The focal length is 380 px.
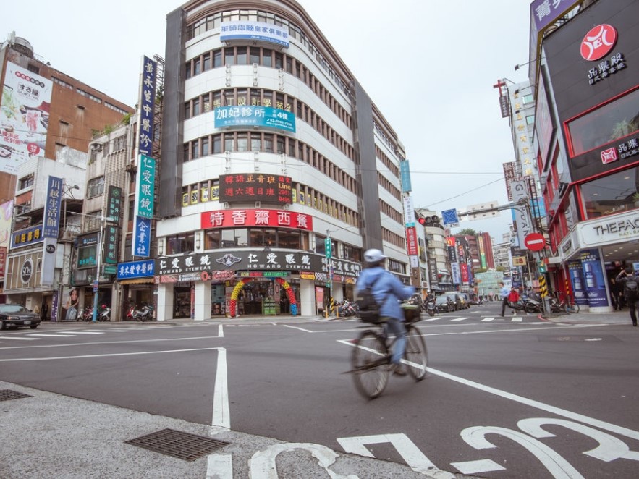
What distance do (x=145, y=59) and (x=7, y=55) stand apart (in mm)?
46127

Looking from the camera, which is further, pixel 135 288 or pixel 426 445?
pixel 135 288

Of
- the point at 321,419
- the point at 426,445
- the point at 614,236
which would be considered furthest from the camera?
the point at 614,236

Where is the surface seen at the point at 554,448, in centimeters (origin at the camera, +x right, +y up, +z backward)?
(177, -158, -295)

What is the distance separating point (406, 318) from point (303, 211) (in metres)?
25.9

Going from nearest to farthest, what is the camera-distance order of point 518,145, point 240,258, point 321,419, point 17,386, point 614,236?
point 321,419
point 17,386
point 614,236
point 240,258
point 518,145

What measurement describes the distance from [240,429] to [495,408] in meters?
2.59

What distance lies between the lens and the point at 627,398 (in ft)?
14.0

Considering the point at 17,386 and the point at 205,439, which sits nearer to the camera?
the point at 205,439

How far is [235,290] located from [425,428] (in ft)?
81.1

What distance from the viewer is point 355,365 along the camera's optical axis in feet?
15.2

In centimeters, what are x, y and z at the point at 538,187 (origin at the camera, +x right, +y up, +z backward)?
(2686, 639, -4802)

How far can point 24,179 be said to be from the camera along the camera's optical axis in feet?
146

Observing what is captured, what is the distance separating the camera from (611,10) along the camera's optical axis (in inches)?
747

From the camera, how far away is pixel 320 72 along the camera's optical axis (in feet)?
123

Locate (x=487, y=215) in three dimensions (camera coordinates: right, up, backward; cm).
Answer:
(1160, 164, -2686)

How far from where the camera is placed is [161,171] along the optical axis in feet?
101

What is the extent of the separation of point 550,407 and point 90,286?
3930 centimetres

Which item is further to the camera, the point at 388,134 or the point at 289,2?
the point at 388,134

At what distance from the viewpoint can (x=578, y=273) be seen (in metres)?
21.1

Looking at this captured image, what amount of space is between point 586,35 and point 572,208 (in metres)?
8.79

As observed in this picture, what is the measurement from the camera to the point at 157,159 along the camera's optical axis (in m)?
32.4

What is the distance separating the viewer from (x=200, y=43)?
105 feet
